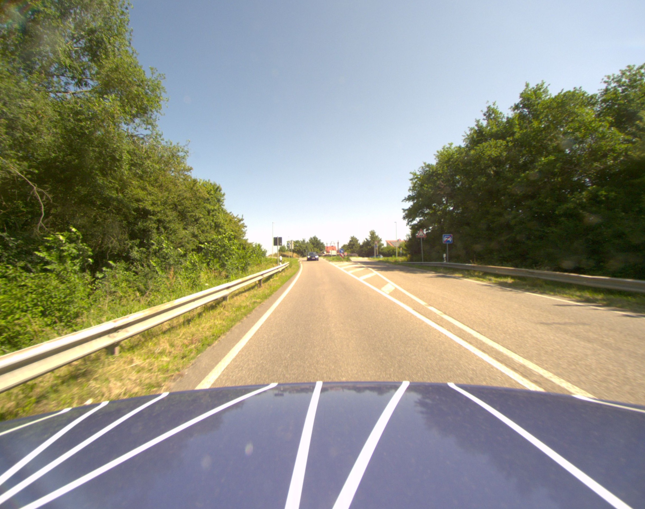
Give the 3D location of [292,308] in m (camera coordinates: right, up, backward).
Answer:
(-0.92, -1.60, -7.57)

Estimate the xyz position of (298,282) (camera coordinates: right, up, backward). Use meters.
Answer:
(-1.29, -1.52, -13.67)

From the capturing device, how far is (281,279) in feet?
48.8

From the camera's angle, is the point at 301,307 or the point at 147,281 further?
the point at 147,281

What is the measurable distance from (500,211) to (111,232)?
22227mm

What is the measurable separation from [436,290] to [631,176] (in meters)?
12.0

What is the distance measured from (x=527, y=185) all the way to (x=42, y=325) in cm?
2068

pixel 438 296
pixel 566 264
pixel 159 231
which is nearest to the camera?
pixel 438 296

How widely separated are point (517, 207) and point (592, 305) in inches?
495

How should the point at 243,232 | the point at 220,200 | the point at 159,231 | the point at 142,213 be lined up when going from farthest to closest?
the point at 243,232 → the point at 220,200 → the point at 159,231 → the point at 142,213

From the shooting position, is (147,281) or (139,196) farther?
(139,196)

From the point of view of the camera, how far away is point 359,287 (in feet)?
36.4

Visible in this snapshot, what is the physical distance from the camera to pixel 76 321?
574 centimetres

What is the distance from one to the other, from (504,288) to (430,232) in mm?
26141

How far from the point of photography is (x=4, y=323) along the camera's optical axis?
4.52 m

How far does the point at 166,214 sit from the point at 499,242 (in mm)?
21736

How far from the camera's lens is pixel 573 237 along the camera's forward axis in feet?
41.1

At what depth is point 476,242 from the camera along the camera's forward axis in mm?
19400

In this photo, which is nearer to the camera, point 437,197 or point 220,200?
point 220,200

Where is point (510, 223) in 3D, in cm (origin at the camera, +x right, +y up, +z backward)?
(1246, 207, -1719)

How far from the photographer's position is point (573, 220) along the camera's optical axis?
42.5ft

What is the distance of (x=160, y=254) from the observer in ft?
50.8

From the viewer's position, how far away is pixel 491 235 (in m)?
17.8
